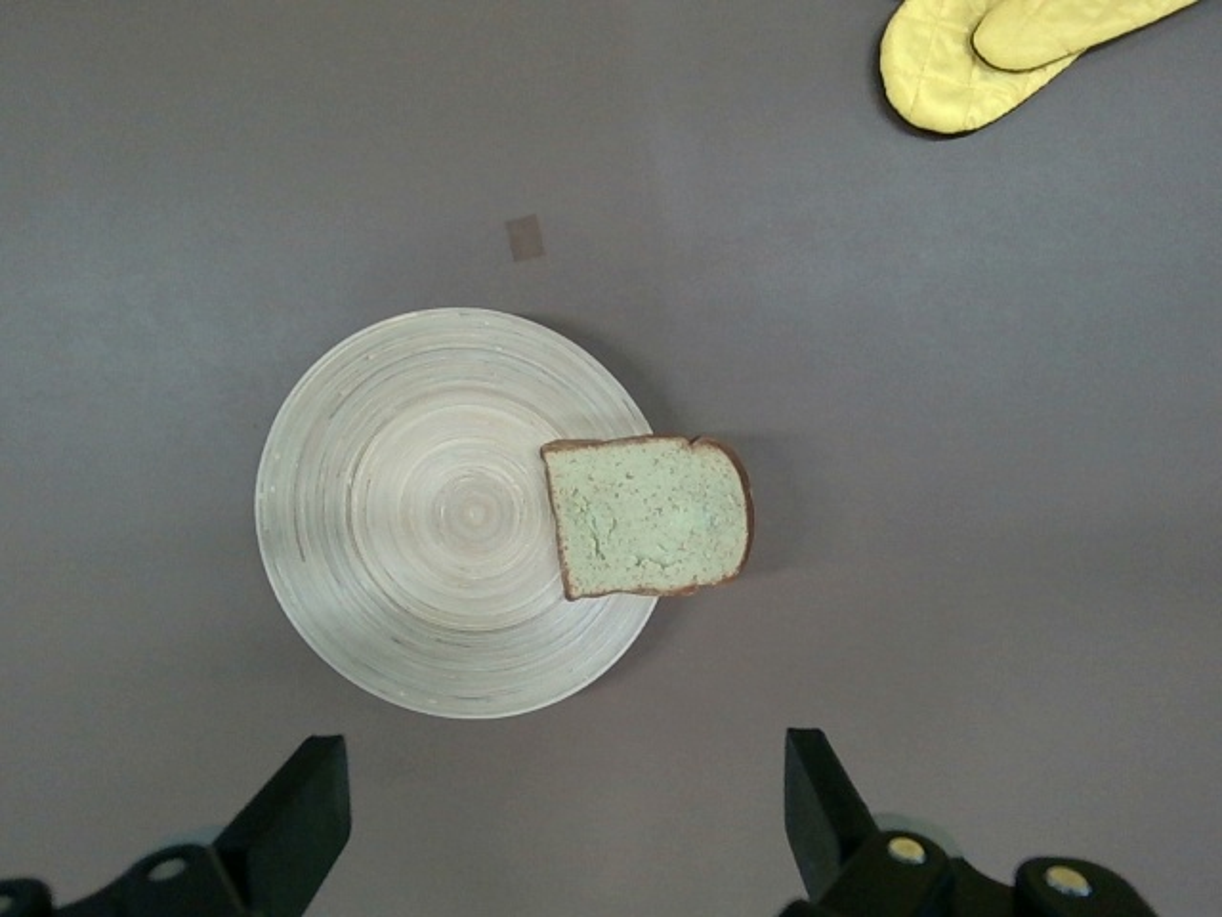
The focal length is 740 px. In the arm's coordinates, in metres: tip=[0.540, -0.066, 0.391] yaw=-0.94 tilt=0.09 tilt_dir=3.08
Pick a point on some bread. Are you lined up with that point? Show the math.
Bread: at (650, 516)
Where the gripper would land: (632, 478)
Error right in the picture: about 0.012 m
Error up in the picture: about -0.026 m
Picture right, in the arm's axes = (cos(yaw), sin(yaw)) = (cos(-0.94), sin(-0.94)) = (0.590, -0.808)
Picture up, in the arm's axes = (-sin(yaw), cos(yaw)) = (0.808, 0.590)
Move = error right * picture right + error up * picture up = 0.012 * (0.590, -0.808) + (-0.026) * (0.808, 0.590) = (-0.014, -0.025) m
Target = tip + move = (0.540, -0.066) + (-0.014, -0.025) = (0.526, -0.091) m
Distance to move = sqrt((-0.014)^2 + (-0.025)^2) = 0.029 m
Lined up (within 0.02 m)? 0.029 >= 0.02, so no
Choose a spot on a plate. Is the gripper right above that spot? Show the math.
Plate: at (411, 516)
Where the gripper would land: (632, 478)
Error right in the picture: about -0.169 m
Error up in the picture: about -0.036 m
Picture right, in the arm's axes = (cos(yaw), sin(yaw)) = (cos(-0.94), sin(-0.94)) = (0.590, -0.808)
Picture up, in the arm's axes = (-sin(yaw), cos(yaw)) = (0.808, 0.590)
Move = error right * picture right + error up * picture up = -0.169 * (0.590, -0.808) + (-0.036) * (0.808, 0.590) = (-0.129, 0.115) m
Target = tip + move = (0.540, -0.066) + (-0.129, 0.115) = (0.411, 0.049) m
Distance to move = sqrt((-0.129)^2 + 0.115^2) = 0.173 m
Lined up (within 0.02 m)? 0.173 >= 0.02, so no
